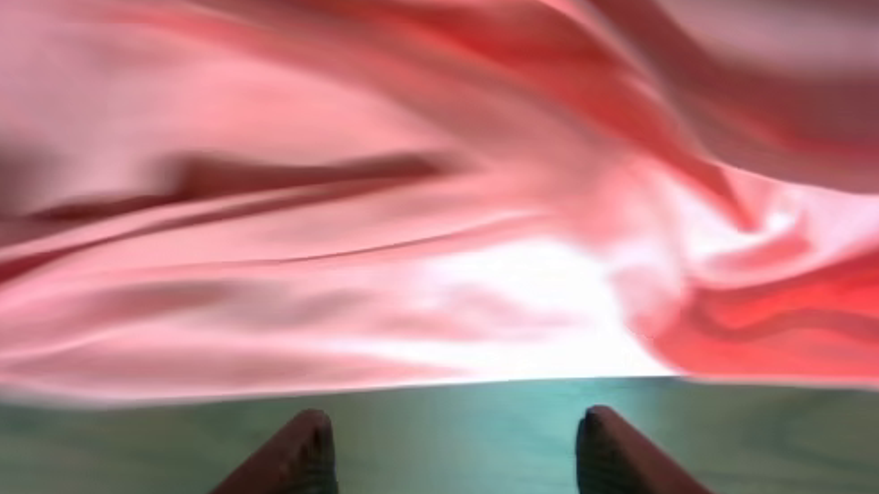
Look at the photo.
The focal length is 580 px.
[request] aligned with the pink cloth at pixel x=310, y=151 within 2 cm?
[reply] no
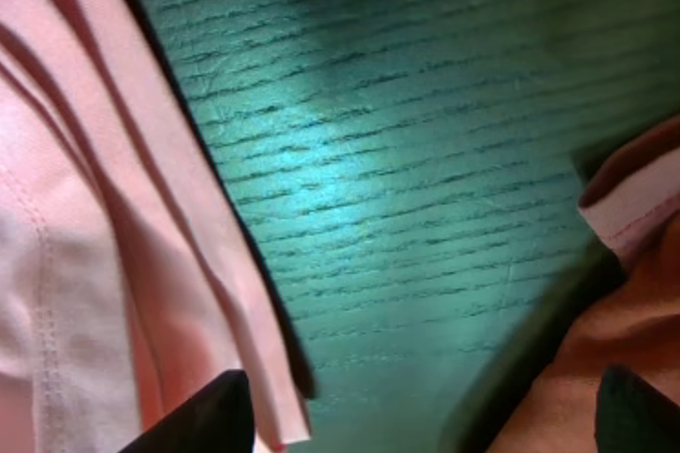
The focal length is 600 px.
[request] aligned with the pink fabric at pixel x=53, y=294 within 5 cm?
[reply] no
